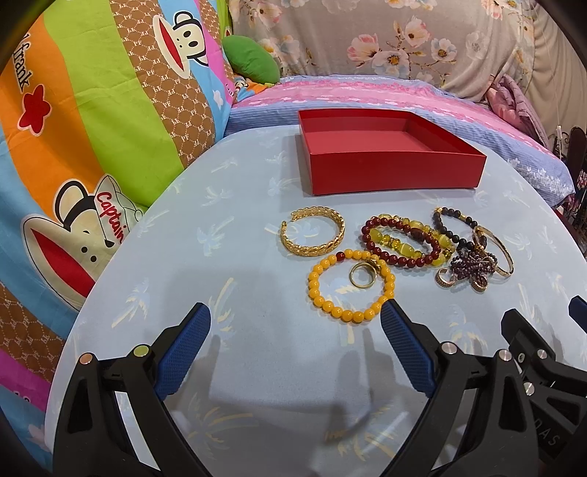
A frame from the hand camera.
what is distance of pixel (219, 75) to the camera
Along the camera's viewing axis, pixel (219, 75) is 0.472m out.
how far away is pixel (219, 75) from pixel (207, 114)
Between pixel (207, 114) and pixel (219, 75), the distance is 0.195m.
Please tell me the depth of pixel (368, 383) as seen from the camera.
The distance from the camera to pixel (368, 383) is 0.107m.
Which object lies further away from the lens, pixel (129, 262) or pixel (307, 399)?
Of pixel (129, 262) and pixel (307, 399), the more remote from the camera is pixel (129, 262).
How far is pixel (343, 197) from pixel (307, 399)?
Between pixel (343, 197) and pixel (307, 399), the distance is 0.195m.
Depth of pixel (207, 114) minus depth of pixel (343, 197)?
The depth gap between pixel (343, 197) and the farther pixel (207, 114) is 0.164m.
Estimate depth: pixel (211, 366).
Looking through the camera, pixel (211, 366) is about 0.122m away.
